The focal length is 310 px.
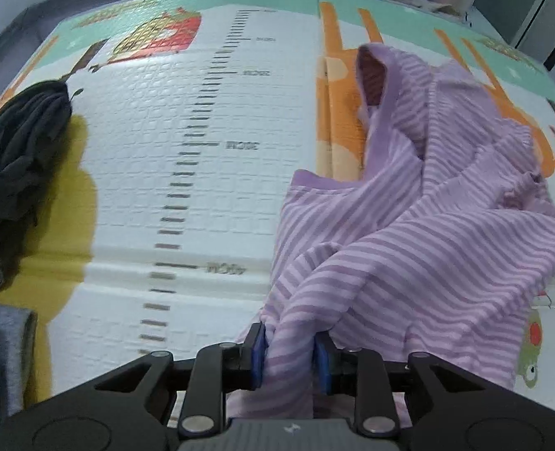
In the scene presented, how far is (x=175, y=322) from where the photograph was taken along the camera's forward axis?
195 millimetres

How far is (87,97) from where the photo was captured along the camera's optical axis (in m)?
0.298

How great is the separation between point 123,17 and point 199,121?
0.383 metres

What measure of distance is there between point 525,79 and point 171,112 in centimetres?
61.2

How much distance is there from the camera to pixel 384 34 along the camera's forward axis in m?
0.385

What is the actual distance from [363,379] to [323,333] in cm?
4.3

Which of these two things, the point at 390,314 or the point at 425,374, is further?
the point at 390,314

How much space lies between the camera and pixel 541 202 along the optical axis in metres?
0.173

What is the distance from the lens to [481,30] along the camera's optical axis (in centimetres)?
47.8

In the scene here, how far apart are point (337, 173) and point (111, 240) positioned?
0.190 meters

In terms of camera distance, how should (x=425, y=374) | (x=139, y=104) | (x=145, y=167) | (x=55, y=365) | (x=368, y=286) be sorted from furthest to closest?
1. (x=139, y=104)
2. (x=145, y=167)
3. (x=55, y=365)
4. (x=368, y=286)
5. (x=425, y=374)

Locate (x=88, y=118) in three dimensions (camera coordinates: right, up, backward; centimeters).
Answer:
(-21.0, 12.1, -28.0)

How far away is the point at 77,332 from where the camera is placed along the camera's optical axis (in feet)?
0.617

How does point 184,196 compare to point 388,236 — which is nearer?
point 388,236

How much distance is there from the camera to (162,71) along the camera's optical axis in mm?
312

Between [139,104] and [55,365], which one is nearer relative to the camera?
[55,365]

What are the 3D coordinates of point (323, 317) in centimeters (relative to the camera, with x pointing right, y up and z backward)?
(1.8, -3.6, -11.6)

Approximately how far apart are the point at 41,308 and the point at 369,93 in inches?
13.44

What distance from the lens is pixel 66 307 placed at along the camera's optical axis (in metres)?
0.195

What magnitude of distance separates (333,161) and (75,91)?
13.20 inches

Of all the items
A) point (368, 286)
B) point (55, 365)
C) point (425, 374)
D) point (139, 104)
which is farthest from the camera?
point (139, 104)

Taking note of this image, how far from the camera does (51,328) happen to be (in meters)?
0.187

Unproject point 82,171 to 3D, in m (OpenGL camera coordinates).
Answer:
(-0.186, 0.055, -0.248)
